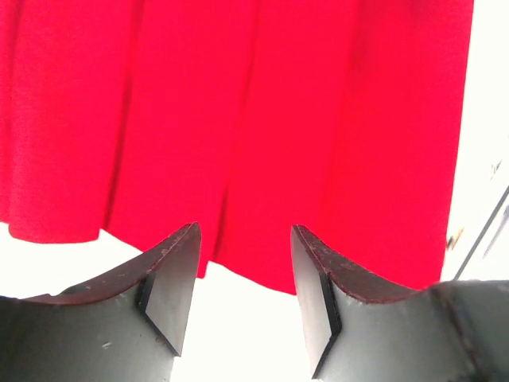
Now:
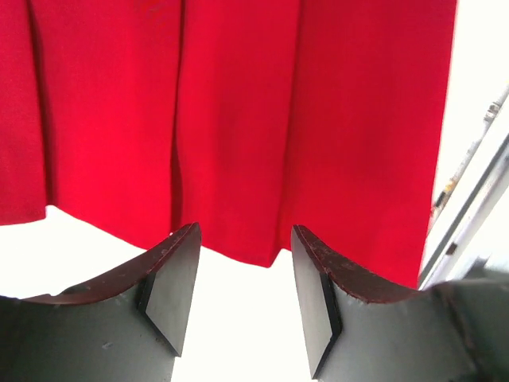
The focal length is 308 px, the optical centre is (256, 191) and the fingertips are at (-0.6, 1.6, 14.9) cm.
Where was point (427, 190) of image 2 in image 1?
[442, 222]
